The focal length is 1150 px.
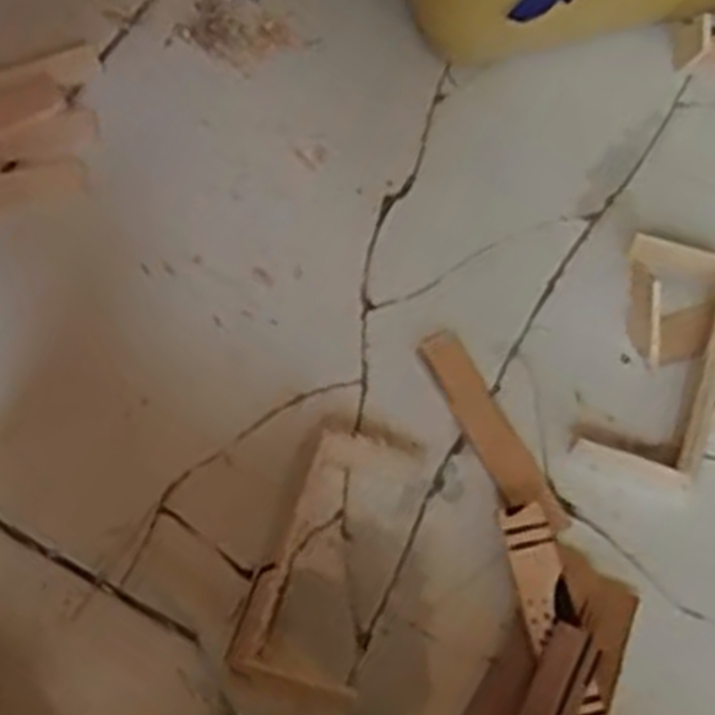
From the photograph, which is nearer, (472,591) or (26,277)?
(472,591)

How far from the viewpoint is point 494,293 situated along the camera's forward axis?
521 mm

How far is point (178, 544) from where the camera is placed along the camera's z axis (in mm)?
461

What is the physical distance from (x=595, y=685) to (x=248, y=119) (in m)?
0.304

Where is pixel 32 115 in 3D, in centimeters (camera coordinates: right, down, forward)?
(-15.6, -11.7, 54.3)

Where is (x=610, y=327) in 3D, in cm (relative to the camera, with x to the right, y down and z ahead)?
(11.2, -1.3, 51.3)

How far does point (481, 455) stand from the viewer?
19.05 inches

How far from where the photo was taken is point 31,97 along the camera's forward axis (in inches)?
21.47

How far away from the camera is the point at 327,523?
470 millimetres

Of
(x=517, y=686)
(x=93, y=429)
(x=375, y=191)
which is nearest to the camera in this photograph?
(x=517, y=686)

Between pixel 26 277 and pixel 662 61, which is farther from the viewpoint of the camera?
pixel 662 61

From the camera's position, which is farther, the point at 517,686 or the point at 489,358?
the point at 489,358

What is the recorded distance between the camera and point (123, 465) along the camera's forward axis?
18.75 inches

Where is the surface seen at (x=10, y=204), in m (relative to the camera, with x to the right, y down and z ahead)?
(-0.160, -0.071, 0.523)

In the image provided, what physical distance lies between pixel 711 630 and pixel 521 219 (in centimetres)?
20.1

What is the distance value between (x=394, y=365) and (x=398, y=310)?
0.027 meters

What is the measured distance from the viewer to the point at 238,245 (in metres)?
0.522

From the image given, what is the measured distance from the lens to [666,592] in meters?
0.461

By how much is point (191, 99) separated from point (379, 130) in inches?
3.70

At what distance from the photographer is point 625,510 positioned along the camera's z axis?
0.477 m

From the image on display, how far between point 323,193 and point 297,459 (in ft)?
0.447

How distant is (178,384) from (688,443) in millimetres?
216

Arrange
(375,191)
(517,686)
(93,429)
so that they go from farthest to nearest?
(375,191)
(93,429)
(517,686)
